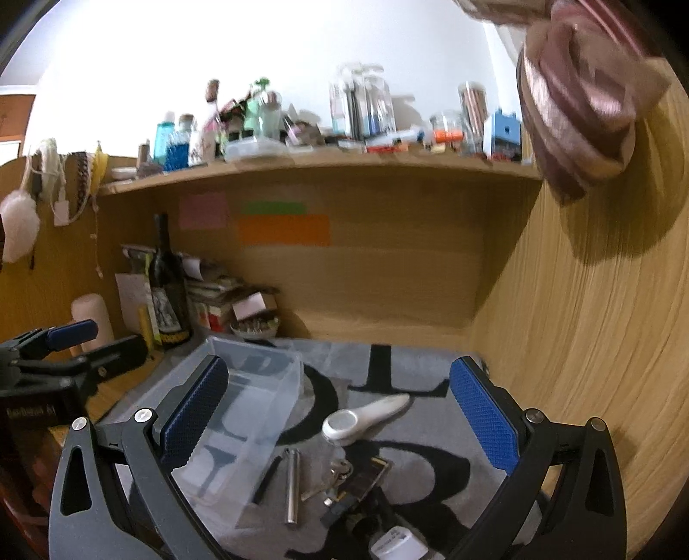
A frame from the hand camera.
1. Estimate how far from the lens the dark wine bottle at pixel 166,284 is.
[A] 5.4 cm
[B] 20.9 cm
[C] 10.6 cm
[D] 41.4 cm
D
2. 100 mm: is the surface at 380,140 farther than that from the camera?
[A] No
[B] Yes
B
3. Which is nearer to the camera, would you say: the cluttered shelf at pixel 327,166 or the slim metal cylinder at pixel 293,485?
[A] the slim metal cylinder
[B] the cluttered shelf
A
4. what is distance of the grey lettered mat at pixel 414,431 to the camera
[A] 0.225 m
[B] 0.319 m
B
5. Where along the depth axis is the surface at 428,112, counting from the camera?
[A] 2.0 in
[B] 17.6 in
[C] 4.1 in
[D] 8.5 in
B
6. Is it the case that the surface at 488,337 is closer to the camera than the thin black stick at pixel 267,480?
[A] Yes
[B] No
B
